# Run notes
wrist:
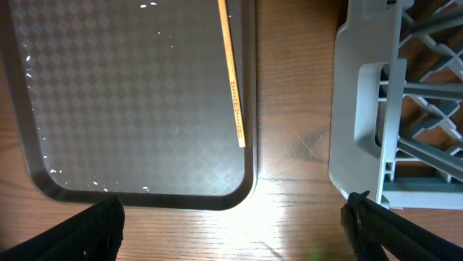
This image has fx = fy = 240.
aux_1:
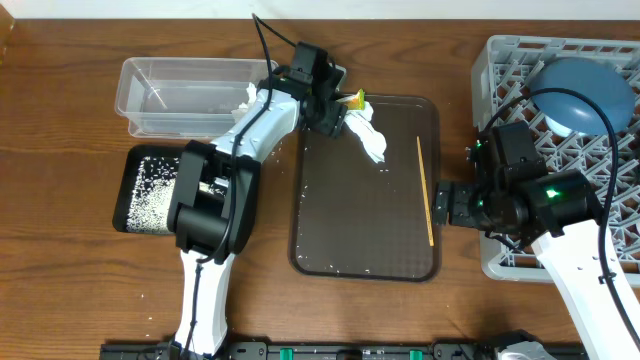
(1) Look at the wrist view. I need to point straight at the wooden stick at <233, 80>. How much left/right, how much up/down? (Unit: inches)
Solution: 0.1 right, then 0.6 up
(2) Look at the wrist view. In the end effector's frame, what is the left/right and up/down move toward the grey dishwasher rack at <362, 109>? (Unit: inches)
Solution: 4.1 right, then 0.4 up
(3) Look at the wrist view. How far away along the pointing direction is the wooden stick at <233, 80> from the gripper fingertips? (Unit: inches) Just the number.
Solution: 7.1
